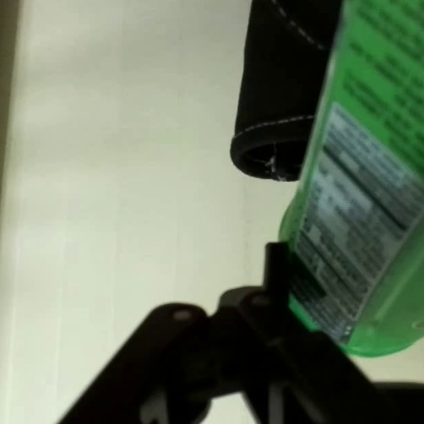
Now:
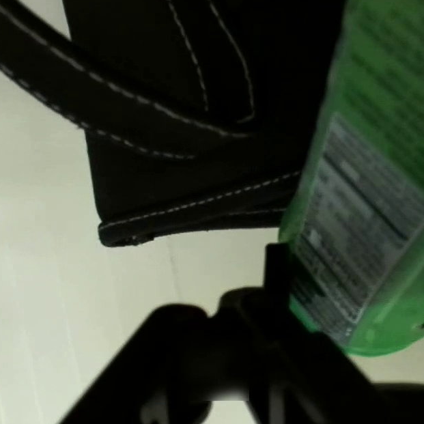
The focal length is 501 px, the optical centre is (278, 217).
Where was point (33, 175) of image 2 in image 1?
[114, 150]
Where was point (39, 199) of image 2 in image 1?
[115, 174]
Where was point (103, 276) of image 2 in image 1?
[168, 254]
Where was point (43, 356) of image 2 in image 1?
[79, 331]
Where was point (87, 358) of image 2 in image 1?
hidden
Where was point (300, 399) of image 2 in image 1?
on the gripper
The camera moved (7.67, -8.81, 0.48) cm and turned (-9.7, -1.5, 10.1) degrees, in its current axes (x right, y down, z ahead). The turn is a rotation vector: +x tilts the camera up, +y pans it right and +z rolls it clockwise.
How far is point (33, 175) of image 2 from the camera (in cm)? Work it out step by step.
Same point in image 1: (114, 150)
Lens distortion: small
Corrected for the turn = (114, 150) rotated by (9.7, 1.5, -10.1) degrees = (106, 92)
Shift in y = 92 − 175 = -83 px
Pixels from centre = 92 − 217 = -125 px
Depth = (focal length × move down − pixels from centre × move ahead) / shift = (501 × (-8.81) − (-125) × 0.48) / (-83) = (-4413.81 − (-60)) / (-83) = -4353.81 / (-83) = 52.5 cm
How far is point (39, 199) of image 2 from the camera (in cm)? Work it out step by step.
Same point in image 1: (115, 174)
Lens distortion: small
Corrected for the turn = (115, 174) rotated by (9.7, 1.5, -10.1) degrees = (113, 117)
Shift in y = 117 − 199 = -82 px
Pixels from centre = 117 − 217 = -100 px
Depth = (focal length × move down − pixels from centre × move ahead) / shift = (501 × (-8.81) − (-100) × 0.48) / (-82) = (-4413.81 − (-48)) / (-82) = -4365.81 / (-82) = 53.2 cm
